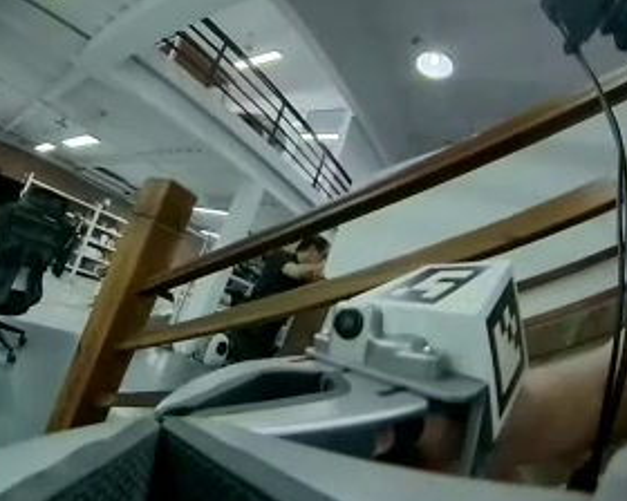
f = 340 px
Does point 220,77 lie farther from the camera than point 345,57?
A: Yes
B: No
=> B
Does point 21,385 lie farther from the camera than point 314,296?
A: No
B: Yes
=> B
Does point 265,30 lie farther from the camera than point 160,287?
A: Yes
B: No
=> A
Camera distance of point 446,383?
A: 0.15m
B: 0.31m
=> A
